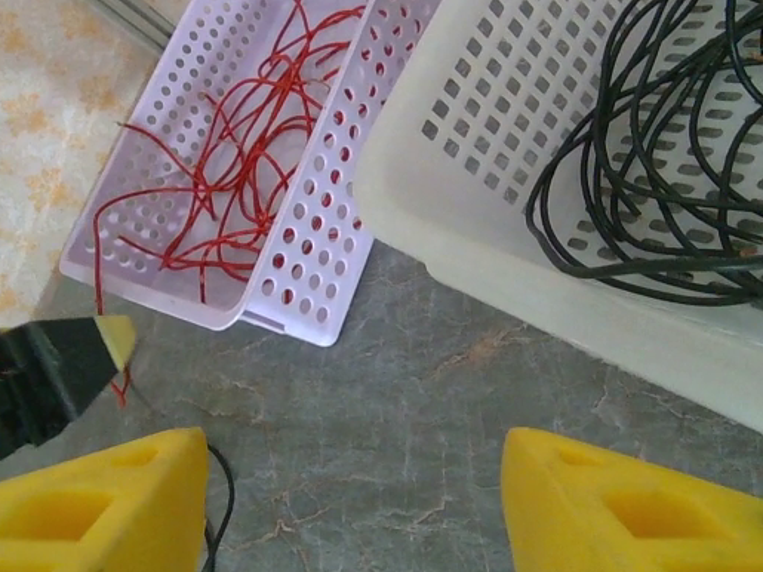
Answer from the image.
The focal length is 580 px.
- If the black coil at (725,246) were pushed to the left in the image, would it end up nearer the photo's centre?
- yes
- A puck slides from the black coil at (725,246) horizontally toward the left border of the image. Will it go over the image's central vertical line?
- yes
